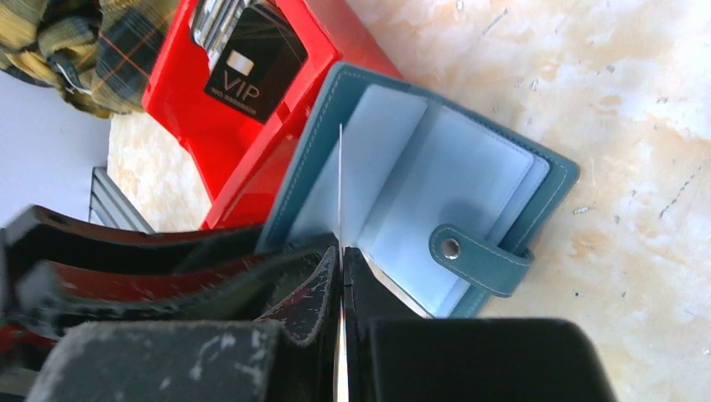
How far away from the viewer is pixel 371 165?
165 millimetres

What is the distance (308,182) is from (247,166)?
3.6 centimetres

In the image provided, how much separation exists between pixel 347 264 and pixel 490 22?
0.137m

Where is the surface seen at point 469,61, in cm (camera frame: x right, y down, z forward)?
(5.7, -7.1, 18.0)

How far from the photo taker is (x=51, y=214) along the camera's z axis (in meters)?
0.131

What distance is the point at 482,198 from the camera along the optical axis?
16.1cm

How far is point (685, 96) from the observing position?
130 mm

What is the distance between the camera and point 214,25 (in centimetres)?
18.9

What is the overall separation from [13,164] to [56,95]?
113 millimetres

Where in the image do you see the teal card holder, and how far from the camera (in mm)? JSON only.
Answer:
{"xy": [419, 167], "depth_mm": 176}

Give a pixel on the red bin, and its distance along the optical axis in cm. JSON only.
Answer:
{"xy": [218, 142], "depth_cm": 29.0}

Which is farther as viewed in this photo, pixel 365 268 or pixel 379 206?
pixel 379 206

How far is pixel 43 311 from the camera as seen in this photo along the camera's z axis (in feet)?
0.302

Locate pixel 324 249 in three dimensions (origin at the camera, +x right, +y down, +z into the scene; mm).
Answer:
(-14, 21, 166)

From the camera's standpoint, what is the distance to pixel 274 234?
165 millimetres

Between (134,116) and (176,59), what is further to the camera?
(134,116)

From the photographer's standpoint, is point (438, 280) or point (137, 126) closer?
point (438, 280)

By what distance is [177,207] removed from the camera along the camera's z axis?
39.6 centimetres

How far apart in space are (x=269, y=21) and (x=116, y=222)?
48.1 centimetres

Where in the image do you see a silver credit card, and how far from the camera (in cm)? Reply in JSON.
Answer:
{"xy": [340, 184], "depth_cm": 16.2}
